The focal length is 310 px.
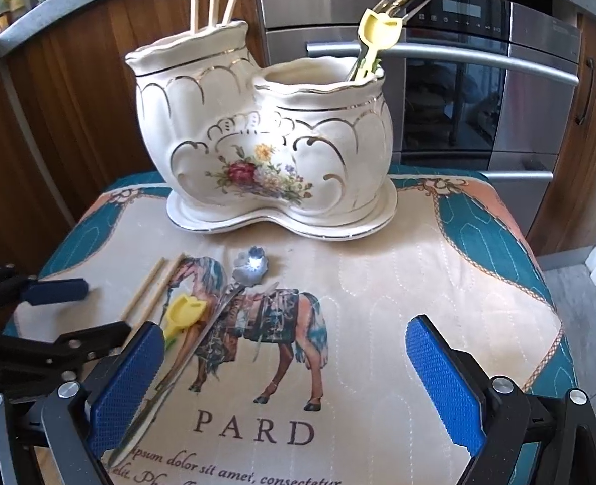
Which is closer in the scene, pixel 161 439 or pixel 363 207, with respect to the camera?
pixel 161 439

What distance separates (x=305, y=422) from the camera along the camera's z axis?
13.6 cm

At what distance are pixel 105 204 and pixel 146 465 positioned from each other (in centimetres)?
26.9

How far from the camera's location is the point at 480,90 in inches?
15.74

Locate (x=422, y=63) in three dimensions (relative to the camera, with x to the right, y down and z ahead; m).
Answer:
(0.187, -0.263, 0.377)

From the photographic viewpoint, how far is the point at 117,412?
0.067 metres

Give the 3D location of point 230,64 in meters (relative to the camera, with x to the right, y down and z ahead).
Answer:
(-0.039, -0.104, 0.157)

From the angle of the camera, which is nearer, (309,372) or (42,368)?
(42,368)

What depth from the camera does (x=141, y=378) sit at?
85 mm

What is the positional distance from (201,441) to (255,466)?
1.22 inches

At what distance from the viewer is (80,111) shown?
39.0 cm

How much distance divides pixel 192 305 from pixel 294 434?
0.343ft

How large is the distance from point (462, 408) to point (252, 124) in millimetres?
170

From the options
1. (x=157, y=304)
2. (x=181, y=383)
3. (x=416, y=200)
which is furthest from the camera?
(x=416, y=200)

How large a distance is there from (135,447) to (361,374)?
131 millimetres

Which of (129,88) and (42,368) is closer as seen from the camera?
(42,368)

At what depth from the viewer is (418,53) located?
0.332 m

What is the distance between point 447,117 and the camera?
43.8cm

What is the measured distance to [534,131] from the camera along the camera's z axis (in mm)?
441

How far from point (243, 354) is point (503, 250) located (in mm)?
199

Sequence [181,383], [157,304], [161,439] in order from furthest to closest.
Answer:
[157,304] → [181,383] → [161,439]

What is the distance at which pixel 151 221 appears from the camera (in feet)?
0.861

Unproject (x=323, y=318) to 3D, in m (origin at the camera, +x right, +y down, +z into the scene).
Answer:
(0.015, 0.045, 0.181)
